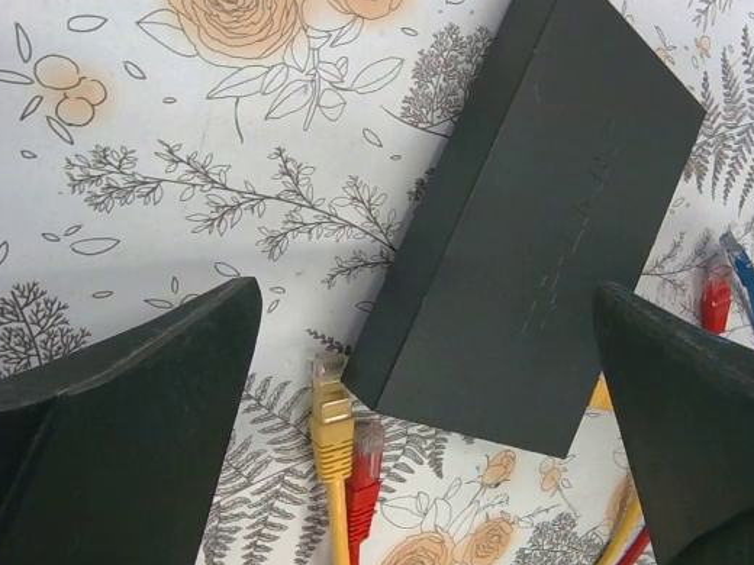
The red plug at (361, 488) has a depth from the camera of 20.6 centimetres.
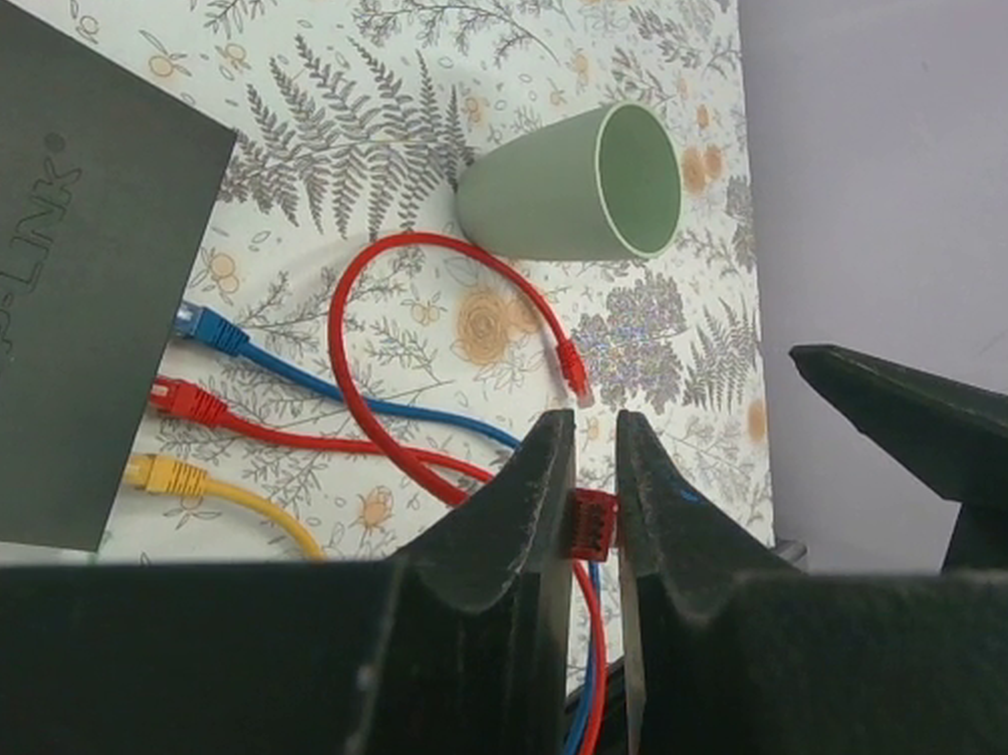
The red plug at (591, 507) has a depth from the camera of 14.9 centimetres.
